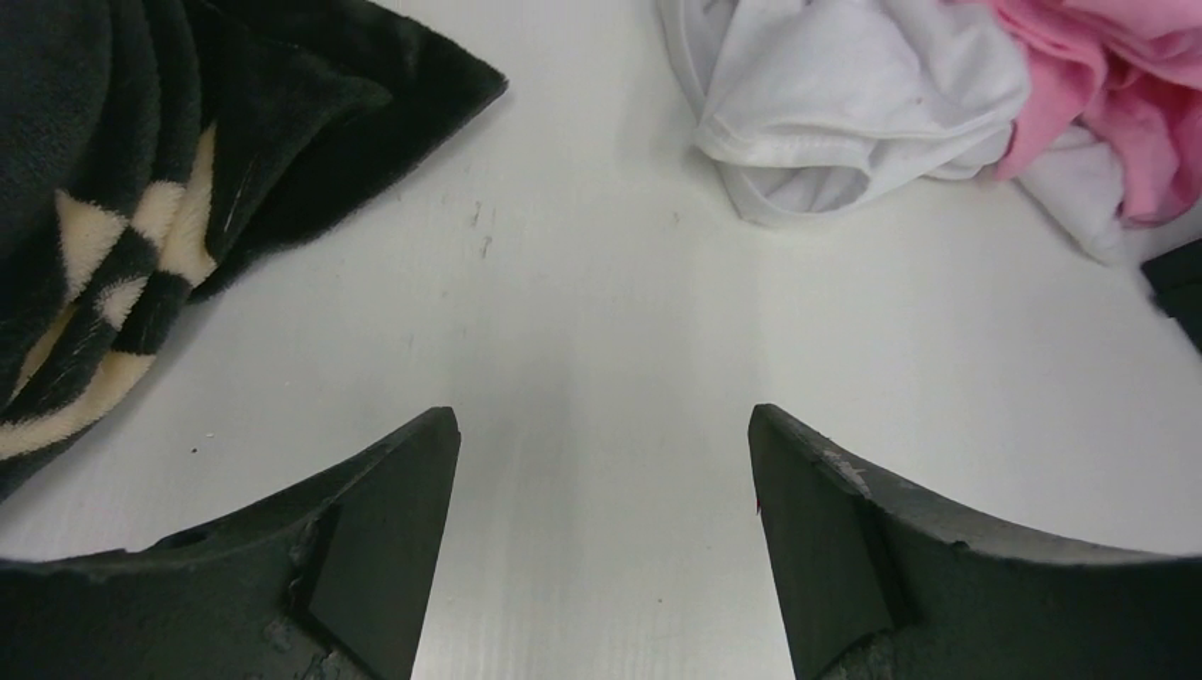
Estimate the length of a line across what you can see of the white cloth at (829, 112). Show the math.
True size ≈ 14.2 cm
Edges: (696, 112), (1017, 112)
Size in the image = 1017 - 696 = 321 px
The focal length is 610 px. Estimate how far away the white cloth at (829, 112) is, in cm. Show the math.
Distance = focal length × true size / size in the image = 610 × 14.2 / 321 = 27.0 cm
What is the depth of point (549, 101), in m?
0.296
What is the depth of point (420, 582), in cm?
11.9
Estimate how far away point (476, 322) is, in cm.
25.5
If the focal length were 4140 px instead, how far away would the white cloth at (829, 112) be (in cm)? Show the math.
Distance = focal length × true size / size in the image = 4140 × 14.2 / 321 = 183.1 cm
